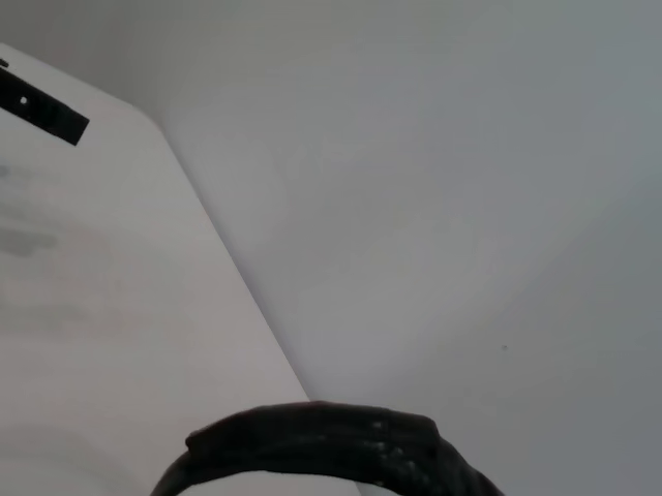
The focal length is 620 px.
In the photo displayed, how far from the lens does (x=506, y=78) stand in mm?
489

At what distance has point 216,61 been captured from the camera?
0.704m

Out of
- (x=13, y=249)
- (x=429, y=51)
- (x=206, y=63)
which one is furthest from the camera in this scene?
(x=206, y=63)

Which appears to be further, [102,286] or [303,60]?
[303,60]

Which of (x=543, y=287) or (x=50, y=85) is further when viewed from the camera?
(x=50, y=85)

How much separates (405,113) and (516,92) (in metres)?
0.097

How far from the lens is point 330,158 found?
582mm

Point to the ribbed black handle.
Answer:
[331, 439]

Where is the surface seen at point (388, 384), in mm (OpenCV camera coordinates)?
(41, 110, 507)

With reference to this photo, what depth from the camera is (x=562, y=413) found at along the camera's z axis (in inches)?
16.81

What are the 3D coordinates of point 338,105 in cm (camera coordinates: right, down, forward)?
(0.1, -13.5, 58.6)

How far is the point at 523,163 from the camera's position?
18.49 inches

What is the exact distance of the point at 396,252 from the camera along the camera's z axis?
52.2 centimetres

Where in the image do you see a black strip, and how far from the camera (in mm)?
(41,111), 350 mm

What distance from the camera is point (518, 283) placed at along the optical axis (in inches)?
18.01

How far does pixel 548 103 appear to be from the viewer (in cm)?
46.5

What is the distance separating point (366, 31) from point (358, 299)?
0.815 feet

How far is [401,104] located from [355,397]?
0.253 m

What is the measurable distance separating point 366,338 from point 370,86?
0.227 meters
